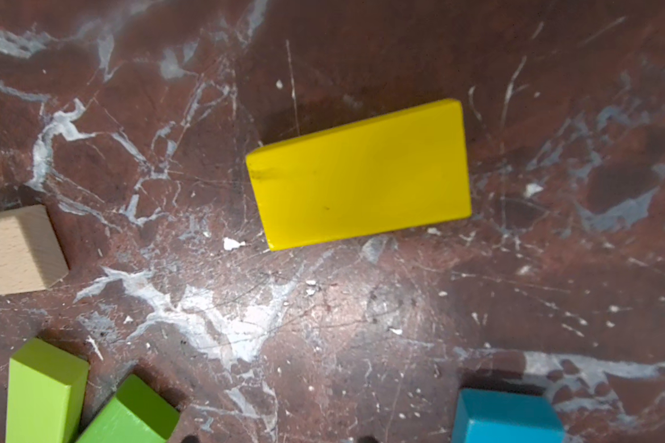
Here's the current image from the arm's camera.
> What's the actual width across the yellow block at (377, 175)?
3.0 centimetres
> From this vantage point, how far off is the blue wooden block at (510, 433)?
12.9 centimetres
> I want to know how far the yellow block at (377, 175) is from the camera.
10.9 centimetres
